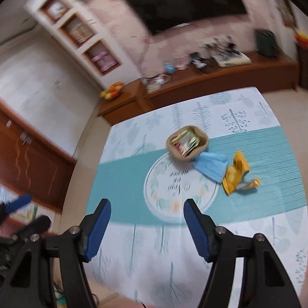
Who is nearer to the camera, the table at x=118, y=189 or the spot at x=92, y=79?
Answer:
The table at x=118, y=189.
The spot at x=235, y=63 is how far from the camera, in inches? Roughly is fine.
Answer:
38 inches.
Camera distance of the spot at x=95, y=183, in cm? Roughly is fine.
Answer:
51 centimetres.
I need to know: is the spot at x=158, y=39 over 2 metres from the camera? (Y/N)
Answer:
N.
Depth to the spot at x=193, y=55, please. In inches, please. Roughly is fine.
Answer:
46 inches.
